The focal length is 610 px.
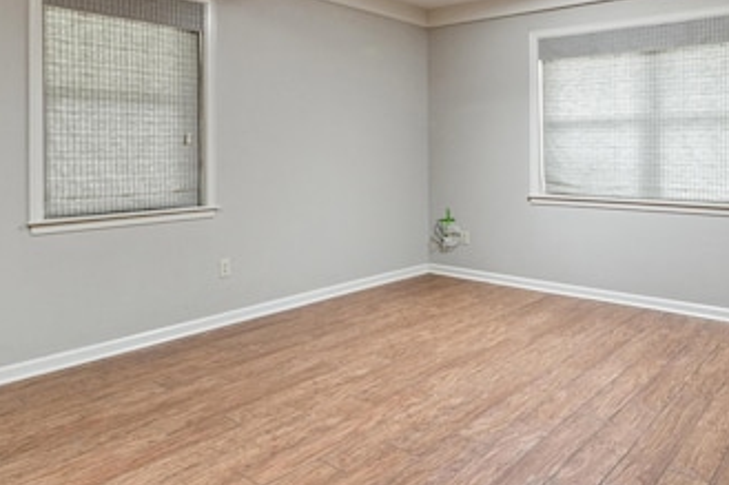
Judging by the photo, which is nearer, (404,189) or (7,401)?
(7,401)

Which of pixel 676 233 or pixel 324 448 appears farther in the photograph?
pixel 676 233

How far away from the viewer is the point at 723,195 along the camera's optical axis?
12.6 ft

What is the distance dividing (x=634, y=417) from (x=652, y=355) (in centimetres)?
84

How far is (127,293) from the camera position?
12.7ft

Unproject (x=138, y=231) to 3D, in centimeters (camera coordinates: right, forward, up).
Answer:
(-131, 387, 9)

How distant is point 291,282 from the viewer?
4689 millimetres

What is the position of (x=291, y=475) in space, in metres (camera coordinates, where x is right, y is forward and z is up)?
(-0.24, 2.37, -0.81)

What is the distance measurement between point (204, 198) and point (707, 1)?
3.62 m

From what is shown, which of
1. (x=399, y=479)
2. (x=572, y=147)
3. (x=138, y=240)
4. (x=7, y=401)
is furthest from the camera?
(x=572, y=147)

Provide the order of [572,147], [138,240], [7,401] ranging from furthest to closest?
[572,147] → [138,240] → [7,401]

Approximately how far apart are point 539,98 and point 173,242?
9.61 ft

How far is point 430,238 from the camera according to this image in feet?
18.7

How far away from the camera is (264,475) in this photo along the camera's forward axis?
2.39 m

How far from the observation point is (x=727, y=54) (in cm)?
368

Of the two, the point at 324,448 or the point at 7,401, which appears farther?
the point at 7,401

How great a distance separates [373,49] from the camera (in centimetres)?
501

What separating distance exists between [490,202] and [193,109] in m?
2.51

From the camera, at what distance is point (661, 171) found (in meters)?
4.14

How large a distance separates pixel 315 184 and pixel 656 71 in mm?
2682

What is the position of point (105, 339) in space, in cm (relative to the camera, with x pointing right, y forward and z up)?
(-142, 379, -51)

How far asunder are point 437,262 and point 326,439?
3233 millimetres

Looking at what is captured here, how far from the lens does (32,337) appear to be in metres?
3.52
